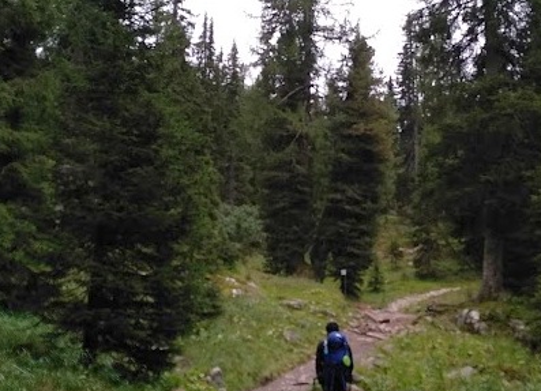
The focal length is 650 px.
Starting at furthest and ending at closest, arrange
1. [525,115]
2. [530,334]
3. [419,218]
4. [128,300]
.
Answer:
[419,218]
[525,115]
[530,334]
[128,300]

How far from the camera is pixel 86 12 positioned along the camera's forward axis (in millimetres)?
10887

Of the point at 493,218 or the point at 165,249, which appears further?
the point at 493,218

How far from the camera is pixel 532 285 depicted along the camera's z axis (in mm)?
26293

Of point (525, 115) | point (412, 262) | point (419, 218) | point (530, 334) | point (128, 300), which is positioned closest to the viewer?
point (128, 300)

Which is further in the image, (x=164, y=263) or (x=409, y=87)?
(x=409, y=87)

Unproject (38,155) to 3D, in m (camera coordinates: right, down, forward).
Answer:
(-5.75, -0.98, 16.92)

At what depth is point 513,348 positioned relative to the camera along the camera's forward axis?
63.7 ft

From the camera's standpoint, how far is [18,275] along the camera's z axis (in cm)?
1650

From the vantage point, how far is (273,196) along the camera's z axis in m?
34.1

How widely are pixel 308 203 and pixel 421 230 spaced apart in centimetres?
962

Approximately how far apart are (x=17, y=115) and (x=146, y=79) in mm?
8053

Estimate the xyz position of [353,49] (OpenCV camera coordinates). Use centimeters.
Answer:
(420, -731, 3263)

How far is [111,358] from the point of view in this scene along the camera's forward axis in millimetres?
10733

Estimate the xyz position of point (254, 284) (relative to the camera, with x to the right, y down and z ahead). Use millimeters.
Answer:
(-650, 3663, 26946)

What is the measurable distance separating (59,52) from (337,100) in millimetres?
16012

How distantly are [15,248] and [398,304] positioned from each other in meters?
19.6

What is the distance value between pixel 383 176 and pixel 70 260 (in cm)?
2392

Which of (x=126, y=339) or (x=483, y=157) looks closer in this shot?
(x=126, y=339)

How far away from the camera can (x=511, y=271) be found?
28.1 meters

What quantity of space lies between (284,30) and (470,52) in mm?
13035

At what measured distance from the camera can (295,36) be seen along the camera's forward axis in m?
35.7

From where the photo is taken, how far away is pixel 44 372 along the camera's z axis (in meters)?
9.18
